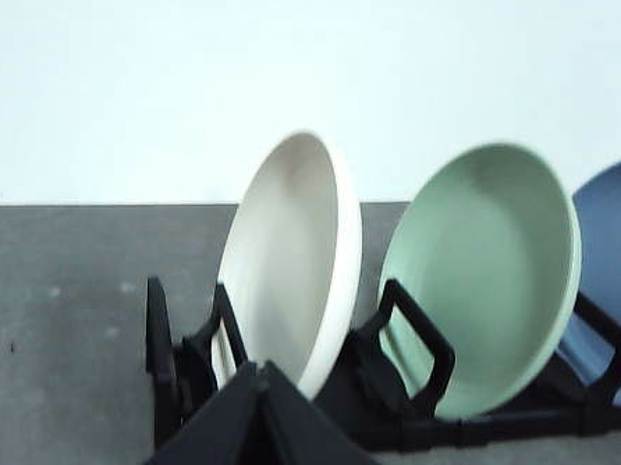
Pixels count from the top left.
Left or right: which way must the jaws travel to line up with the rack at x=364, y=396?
right
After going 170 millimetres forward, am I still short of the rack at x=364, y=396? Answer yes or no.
Yes.
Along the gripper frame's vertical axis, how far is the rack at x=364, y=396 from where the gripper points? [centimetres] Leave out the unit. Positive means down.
+19.4
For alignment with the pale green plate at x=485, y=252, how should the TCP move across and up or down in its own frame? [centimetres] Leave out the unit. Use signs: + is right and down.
+16.7, +9.2
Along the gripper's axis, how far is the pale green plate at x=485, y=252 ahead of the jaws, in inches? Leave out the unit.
13.2
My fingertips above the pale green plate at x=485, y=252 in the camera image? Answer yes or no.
No.
